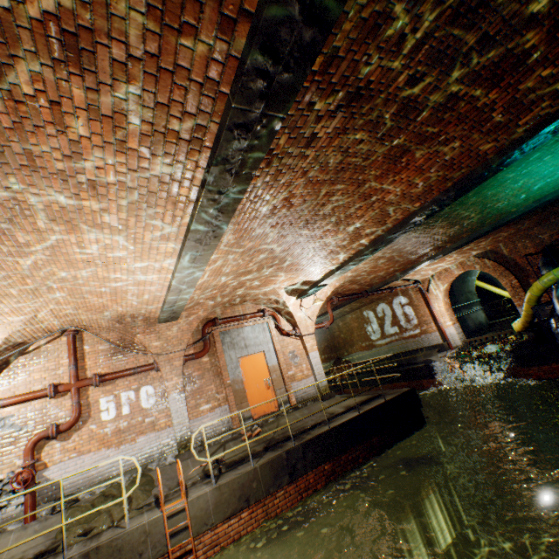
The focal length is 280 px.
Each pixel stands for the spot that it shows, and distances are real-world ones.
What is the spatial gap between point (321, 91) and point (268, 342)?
908 centimetres

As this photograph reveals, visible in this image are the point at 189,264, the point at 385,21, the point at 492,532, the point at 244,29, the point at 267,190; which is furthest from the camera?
the point at 492,532

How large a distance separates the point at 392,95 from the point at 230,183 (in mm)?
2317

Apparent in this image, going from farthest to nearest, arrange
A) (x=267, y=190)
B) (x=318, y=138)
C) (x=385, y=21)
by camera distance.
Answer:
1. (x=267, y=190)
2. (x=318, y=138)
3. (x=385, y=21)

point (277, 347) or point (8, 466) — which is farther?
point (277, 347)

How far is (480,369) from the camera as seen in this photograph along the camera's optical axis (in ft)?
41.6

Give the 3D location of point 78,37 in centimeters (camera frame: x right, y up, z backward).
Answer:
(-148, 178, -205)

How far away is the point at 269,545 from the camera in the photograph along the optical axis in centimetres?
644

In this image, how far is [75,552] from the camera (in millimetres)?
5191

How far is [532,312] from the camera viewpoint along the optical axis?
10.5 m

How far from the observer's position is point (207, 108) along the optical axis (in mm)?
2637

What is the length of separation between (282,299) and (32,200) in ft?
26.3

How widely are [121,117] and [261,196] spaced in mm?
2102

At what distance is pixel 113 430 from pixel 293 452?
16.5 feet

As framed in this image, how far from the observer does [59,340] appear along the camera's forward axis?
805 cm

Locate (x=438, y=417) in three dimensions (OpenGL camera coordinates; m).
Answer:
(8.25, -7.16, -14.54)

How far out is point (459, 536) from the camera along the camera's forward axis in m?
8.55

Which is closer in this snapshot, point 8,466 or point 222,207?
point 222,207

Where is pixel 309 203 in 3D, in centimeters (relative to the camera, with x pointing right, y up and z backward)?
(58, 146, -538)

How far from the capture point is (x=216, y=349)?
988 centimetres

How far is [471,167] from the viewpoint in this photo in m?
5.25

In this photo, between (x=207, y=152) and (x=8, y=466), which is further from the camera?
(x=8, y=466)

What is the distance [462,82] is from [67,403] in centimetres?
1081
